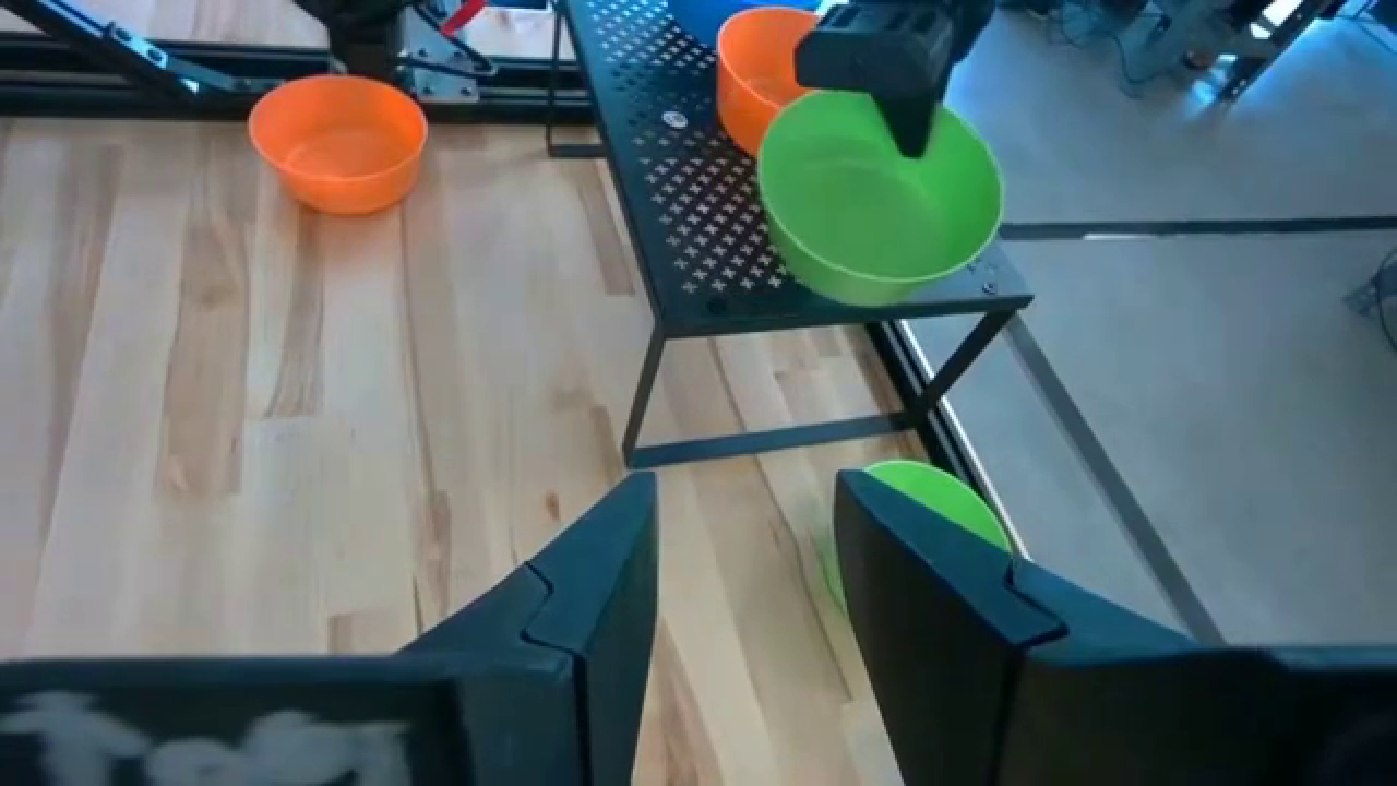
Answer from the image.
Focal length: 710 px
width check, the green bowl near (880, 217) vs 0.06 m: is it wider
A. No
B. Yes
B. Yes
